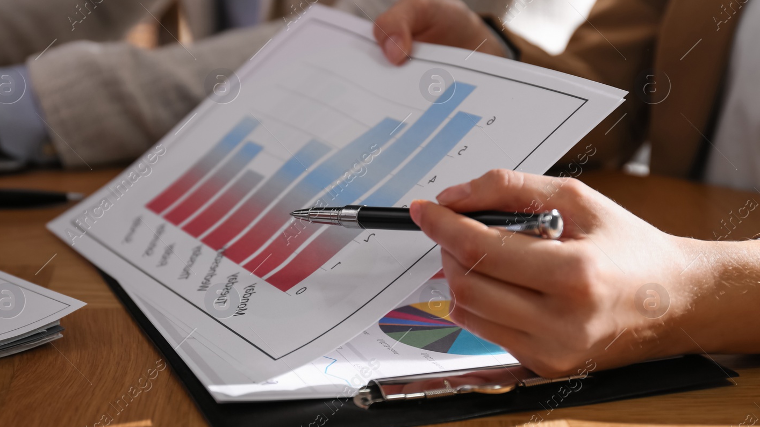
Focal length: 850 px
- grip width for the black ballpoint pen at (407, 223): 11 millimeters.
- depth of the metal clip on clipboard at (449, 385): 380 millimeters.
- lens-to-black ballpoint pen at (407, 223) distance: 410 millimeters.
